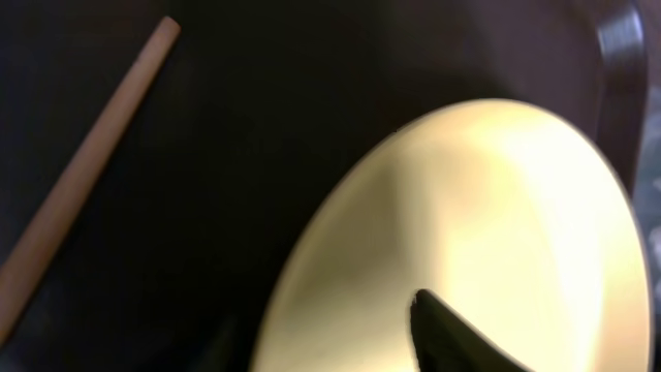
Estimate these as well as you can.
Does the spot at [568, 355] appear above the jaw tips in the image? No.
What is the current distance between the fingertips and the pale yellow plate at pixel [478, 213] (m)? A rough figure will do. Around 0.07 m.
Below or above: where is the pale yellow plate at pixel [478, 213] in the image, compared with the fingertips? Above.
